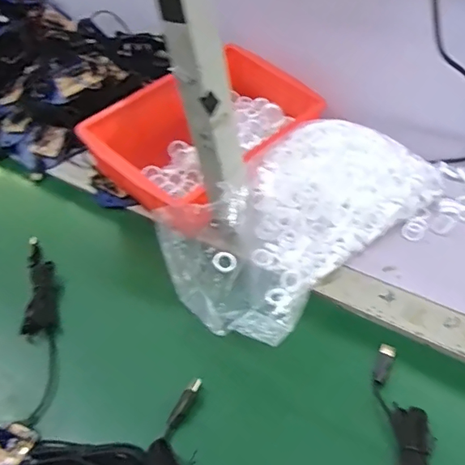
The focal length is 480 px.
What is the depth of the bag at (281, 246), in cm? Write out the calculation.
Endpoints: (193, 314), (387, 135)
Physical size ≈ 31.7 cm
Size in the image = √((387 − 193)² + (314 − 135)²) = 264 px
Depth = focal length × physical size ÷ size in the image = 480 × 31.7 ÷ 264 = 57.6 cm
